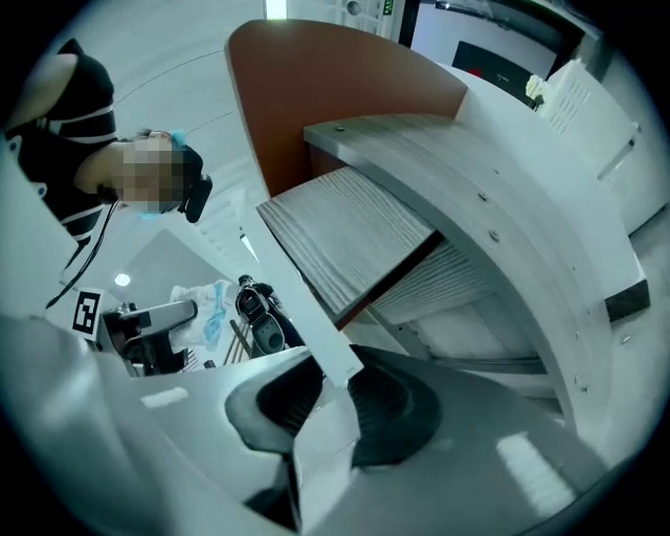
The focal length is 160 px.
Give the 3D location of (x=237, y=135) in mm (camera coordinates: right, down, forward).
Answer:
(-1227, -1646, 1426)

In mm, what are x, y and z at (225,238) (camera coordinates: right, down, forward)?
(-1949, -524, 2440)

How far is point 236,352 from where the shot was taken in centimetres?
328.0

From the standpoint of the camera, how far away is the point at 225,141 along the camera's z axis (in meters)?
1.395

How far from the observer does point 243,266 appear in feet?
10.515

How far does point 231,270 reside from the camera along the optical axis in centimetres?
292.0

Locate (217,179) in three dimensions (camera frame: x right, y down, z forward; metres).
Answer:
(-1.581, -1.178, 1.650)

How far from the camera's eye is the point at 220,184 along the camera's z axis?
1.771 m

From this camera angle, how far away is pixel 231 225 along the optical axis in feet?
7.768

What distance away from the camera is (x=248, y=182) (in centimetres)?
205.2

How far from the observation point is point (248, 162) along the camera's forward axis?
5.719 ft

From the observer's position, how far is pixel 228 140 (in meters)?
1.412
